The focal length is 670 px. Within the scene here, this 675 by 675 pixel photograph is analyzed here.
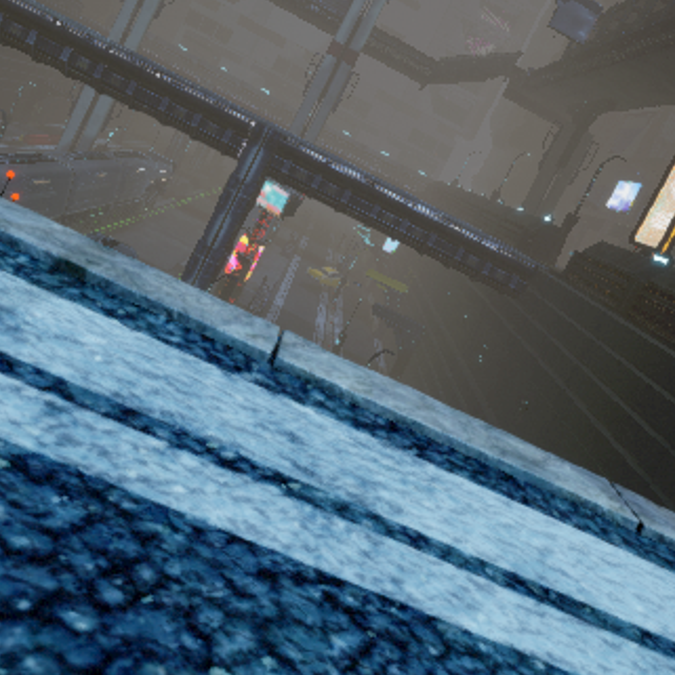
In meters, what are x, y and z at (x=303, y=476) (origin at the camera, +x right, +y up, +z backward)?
(-0.06, -0.27, -1.44)

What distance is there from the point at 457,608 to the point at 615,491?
1.25 meters

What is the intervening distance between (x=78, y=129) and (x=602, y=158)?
1944 inches

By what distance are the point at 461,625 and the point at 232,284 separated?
36.2m

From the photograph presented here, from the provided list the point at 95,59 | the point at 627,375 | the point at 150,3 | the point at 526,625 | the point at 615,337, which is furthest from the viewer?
the point at 150,3

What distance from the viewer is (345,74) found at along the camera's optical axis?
1871 inches

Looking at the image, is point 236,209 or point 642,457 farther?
point 236,209

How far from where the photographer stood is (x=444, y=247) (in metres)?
27.8

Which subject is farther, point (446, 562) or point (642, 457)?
point (642, 457)

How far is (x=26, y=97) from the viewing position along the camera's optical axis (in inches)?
2629

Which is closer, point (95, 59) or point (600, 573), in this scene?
point (600, 573)

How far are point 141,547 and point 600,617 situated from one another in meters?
0.98

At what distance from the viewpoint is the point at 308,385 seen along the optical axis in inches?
77.3

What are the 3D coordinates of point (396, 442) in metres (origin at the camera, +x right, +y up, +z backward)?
(0.17, -0.28, -1.91)

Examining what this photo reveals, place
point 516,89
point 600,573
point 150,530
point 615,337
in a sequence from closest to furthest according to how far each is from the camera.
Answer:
1. point 150,530
2. point 600,573
3. point 615,337
4. point 516,89

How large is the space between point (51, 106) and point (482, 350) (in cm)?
6220

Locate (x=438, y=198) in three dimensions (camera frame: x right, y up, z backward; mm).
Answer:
(9913, 13573, -62862)

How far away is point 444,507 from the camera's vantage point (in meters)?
1.60

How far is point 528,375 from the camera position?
24.4m

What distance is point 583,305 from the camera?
22.3 m

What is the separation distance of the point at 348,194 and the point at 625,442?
49.1 feet

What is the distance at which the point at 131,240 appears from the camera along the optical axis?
2071 inches

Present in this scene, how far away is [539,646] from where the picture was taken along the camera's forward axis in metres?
1.26
